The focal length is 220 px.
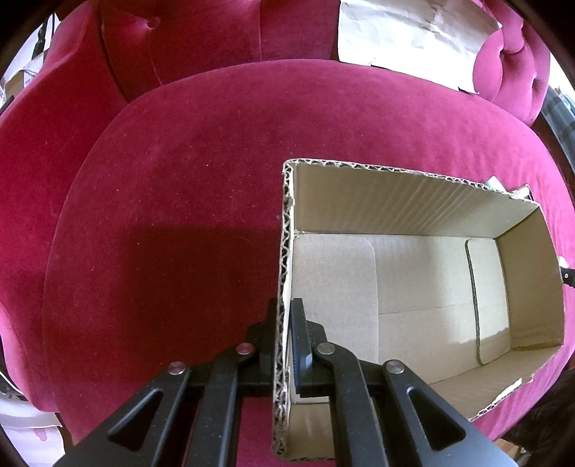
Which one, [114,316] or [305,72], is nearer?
[114,316]

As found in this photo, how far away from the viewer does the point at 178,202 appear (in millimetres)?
159

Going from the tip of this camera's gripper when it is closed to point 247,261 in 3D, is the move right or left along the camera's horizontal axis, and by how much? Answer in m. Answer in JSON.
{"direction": "left", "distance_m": 0.024}

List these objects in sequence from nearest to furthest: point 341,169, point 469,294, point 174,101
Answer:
point 341,169
point 469,294
point 174,101

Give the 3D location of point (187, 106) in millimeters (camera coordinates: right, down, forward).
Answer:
(-120, -172, 210)

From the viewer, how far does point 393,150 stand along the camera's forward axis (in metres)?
0.171

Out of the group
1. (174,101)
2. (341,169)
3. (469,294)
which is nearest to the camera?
(341,169)

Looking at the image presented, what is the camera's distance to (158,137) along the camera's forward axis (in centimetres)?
19.2

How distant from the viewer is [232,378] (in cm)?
6.3

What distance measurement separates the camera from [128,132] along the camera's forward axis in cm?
20.5

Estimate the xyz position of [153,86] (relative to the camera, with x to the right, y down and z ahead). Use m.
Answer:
(-0.238, -0.292, 0.266)

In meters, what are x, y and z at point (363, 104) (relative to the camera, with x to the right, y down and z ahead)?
(0.087, -0.158, 0.196)

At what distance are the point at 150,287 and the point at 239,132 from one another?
6.07 inches

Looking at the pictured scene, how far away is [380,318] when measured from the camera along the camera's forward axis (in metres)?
0.124

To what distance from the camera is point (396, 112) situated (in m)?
0.192

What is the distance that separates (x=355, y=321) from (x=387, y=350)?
3.0 cm

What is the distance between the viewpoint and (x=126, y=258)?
14.3cm

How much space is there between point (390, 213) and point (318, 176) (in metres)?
0.055

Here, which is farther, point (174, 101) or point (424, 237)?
point (174, 101)

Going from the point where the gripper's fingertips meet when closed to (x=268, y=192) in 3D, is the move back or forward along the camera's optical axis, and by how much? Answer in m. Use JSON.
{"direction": "forward", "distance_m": 0.028}

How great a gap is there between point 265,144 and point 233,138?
0.107 feet

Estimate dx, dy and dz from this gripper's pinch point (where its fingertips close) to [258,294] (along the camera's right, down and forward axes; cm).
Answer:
(-1.6, -0.6, 0.2)

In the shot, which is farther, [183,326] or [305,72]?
[305,72]

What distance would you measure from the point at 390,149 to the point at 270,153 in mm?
109

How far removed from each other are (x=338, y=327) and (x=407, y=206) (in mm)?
83

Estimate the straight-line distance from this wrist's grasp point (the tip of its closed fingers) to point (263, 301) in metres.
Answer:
0.013

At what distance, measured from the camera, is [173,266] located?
14.0 centimetres
